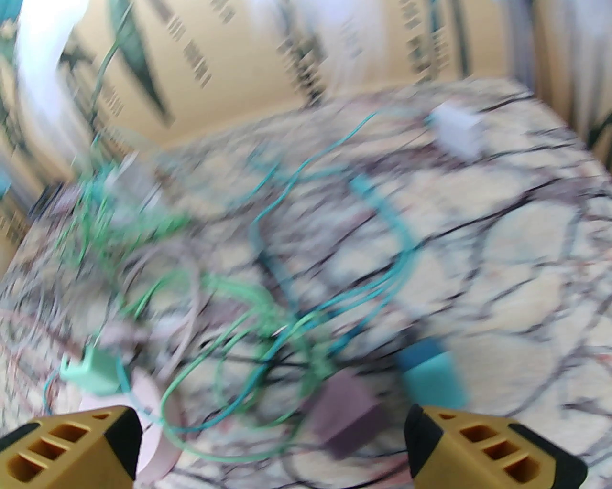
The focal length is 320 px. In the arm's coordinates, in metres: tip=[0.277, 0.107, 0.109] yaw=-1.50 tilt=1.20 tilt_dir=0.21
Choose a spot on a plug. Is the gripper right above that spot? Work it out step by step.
Plug: pixel (93, 370)
Going straight down, the gripper lands at: (332, 432)
Gap right in the image ≈ -0.151 m
Gap up in the image ≈ 0.032 m
Image right, in the arm's axes = (cos(yaw), sin(yaw)) = (cos(-1.50), sin(-1.50)) = (0.071, -0.997)
Image up, in the arm's axes = (-sin(yaw), cos(yaw)) = (0.997, 0.071)
Move = gap right × image right + gap up × image up = -0.151 × (0.071, -0.997) + 0.032 × (0.997, 0.071) = (0.021, 0.153) m
Goal = tip + move = (0.277, 0.107) + (0.021, 0.153) = (0.298, 0.260) m
Distance to move = √(0.021² + 0.153²) = 0.154 m
Lined up (within 0.02 m)? 0.154 ≥ 0.02, so no
